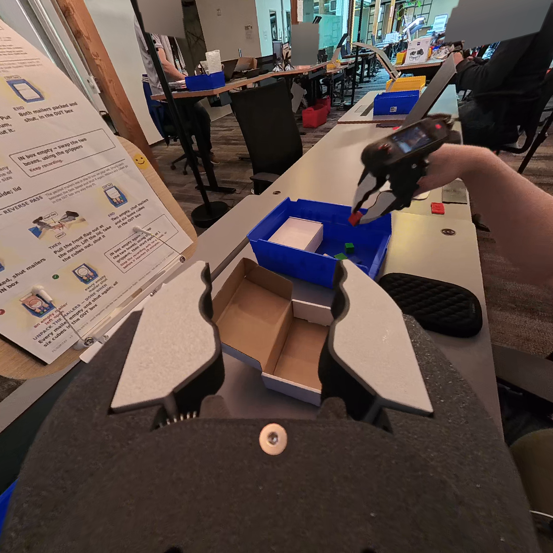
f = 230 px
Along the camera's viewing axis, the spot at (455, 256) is 0.57 m out.
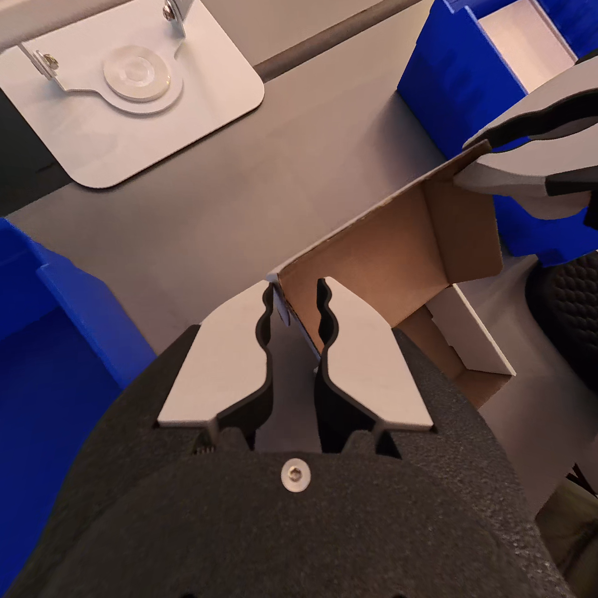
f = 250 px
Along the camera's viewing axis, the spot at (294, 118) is 0.29 m out.
